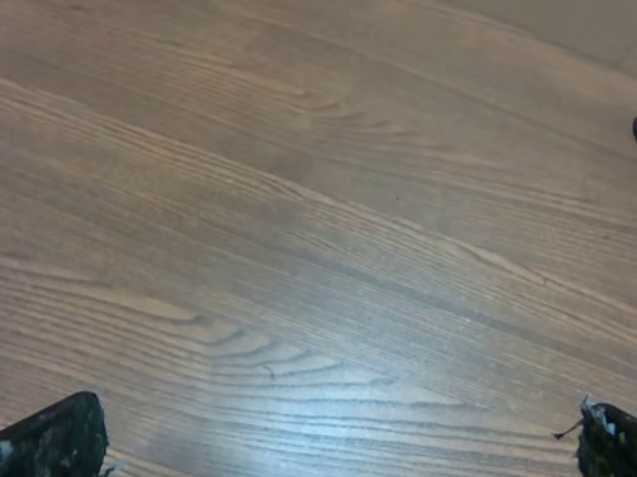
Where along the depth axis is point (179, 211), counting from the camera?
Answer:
47.2 cm
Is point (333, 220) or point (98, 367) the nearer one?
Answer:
Point (98, 367)
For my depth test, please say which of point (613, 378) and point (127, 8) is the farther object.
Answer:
Point (127, 8)
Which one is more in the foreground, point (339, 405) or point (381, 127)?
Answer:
Point (339, 405)
